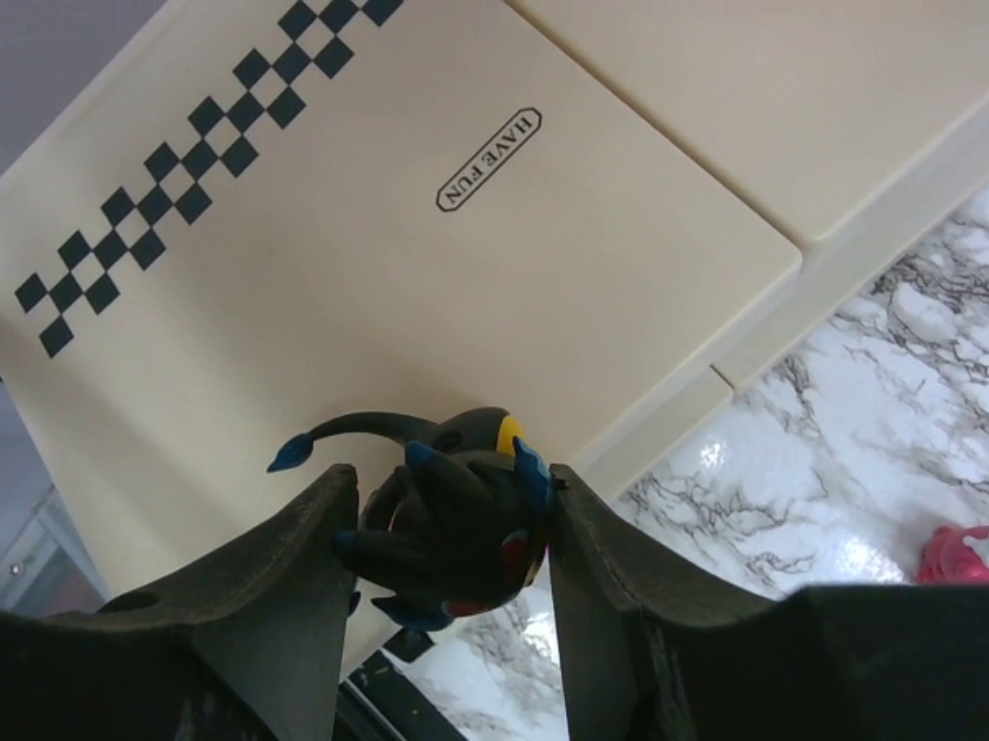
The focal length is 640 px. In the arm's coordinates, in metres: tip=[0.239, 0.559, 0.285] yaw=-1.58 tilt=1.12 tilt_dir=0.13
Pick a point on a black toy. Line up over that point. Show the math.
Black toy: at (449, 531)
Going straight down, the gripper lands at: (451, 479)
Gap right in the picture: about 0.006 m
Gap up in the picture: about -0.012 m
Picture right, in the arm's axes = (cos(yaw), sin(yaw)) = (cos(-1.58), sin(-1.58)) = (-0.009, -1.000)
Picture up, in the arm's axes = (-sin(yaw), cos(yaw)) = (1.000, -0.009)
Move = gap right * picture right + gap up * picture up = 0.006 * (-0.009, -1.000) + (-0.012) * (1.000, -0.009) = (-0.012, -0.006) m
Goal = tip + move = (0.239, 0.559) + (-0.012, -0.006) = (0.227, 0.553) m
Distance to move = sqrt((-0.012)^2 + (-0.006)^2) = 0.013 m
Already lined up (within 0.02 m)? 0.013 < 0.02, so yes
